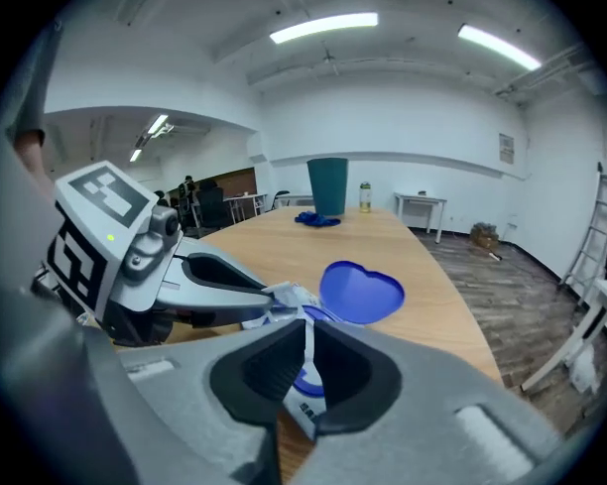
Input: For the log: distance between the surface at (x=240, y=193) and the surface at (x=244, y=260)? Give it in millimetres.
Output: 3843 millimetres.
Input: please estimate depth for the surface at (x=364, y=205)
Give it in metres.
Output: 0.81 metres.
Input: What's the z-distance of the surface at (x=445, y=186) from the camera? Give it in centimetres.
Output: 197 centimetres.
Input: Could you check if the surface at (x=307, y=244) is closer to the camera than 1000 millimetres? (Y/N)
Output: Y.
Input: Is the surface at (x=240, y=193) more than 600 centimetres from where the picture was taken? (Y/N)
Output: N.
